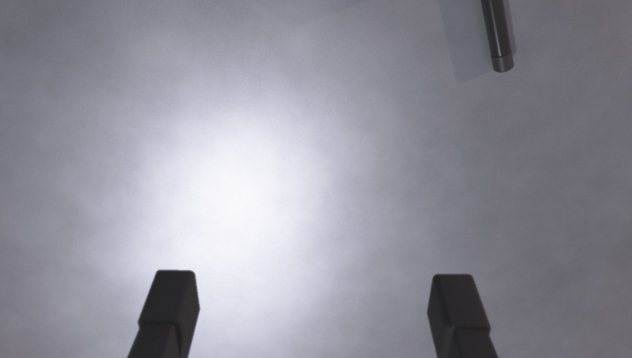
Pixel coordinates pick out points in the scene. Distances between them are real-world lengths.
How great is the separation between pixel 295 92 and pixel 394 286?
0.541 ft

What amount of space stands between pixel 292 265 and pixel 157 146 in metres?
0.126

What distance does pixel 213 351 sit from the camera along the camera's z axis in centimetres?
43.4

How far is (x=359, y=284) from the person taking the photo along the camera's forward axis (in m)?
0.398

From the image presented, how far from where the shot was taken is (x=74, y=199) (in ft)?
1.178

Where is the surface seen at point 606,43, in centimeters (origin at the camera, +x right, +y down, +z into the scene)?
(16.0, -7.5, 30.8)

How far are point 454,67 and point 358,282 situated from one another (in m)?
0.167

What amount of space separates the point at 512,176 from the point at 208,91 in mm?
196

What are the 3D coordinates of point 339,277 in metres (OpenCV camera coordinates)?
(0.017, 0.071, 0.394)

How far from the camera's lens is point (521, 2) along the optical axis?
0.296 m

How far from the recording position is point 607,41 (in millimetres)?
307

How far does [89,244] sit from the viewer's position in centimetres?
37.8

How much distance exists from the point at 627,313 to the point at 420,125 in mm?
228

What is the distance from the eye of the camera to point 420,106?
326 millimetres

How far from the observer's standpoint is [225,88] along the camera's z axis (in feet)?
1.049

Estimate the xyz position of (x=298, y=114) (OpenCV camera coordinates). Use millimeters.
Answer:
(-11, -39, 328)

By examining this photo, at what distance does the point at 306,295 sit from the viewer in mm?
403
